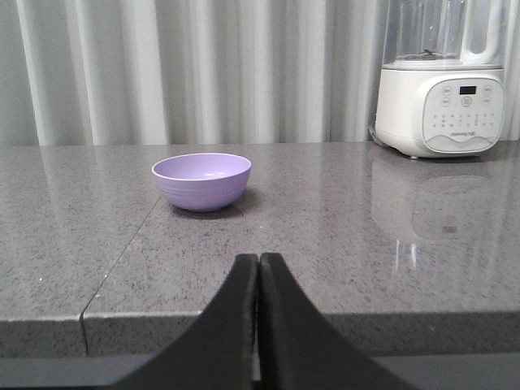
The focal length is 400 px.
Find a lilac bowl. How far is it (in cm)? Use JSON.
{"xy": [199, 182], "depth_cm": 49.0}
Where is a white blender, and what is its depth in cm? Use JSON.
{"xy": [441, 101], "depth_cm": 71.1}
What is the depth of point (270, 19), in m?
0.88
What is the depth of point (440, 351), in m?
0.35
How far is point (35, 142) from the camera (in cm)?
99.5
